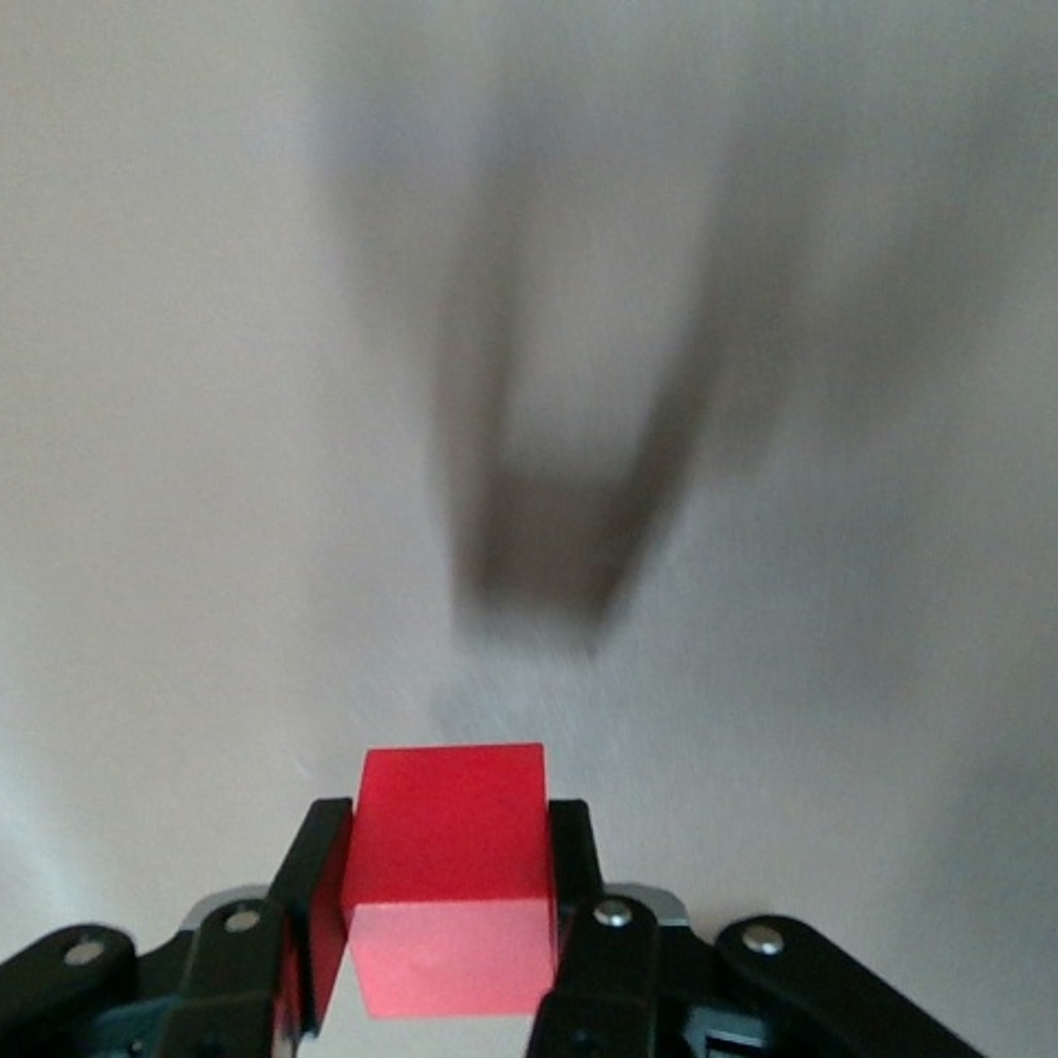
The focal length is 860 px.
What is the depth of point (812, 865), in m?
0.228
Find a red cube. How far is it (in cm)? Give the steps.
Position in the image: (448, 880)
Edge pixels: (443, 747), (453, 1014)
Apparent size = √((453 − 443)² + (1014 − 747)²) = 267 px
Actual size ≈ 4.7 cm
Depth = focal length × actual size / apparent size = 860 × 4.7 / 267 = 15.1 cm
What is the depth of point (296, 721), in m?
0.235
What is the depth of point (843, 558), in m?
0.182
